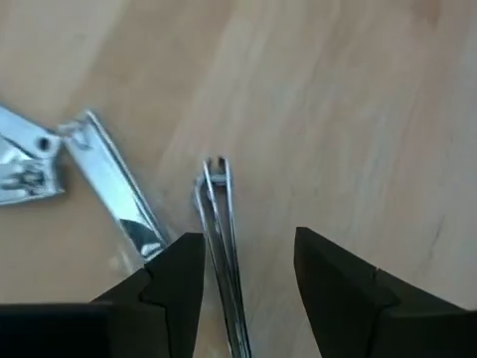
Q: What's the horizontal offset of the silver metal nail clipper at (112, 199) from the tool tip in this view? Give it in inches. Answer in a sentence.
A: Measured sideways from the fingers, the position of the silver metal nail clipper at (112, 199) is 2.0 inches left.
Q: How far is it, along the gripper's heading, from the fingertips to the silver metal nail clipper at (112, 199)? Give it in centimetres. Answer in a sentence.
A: Only counting the approach direction, the silver metal nail clipper at (112, 199) is forward of the fingertip plane by 2.1 centimetres.
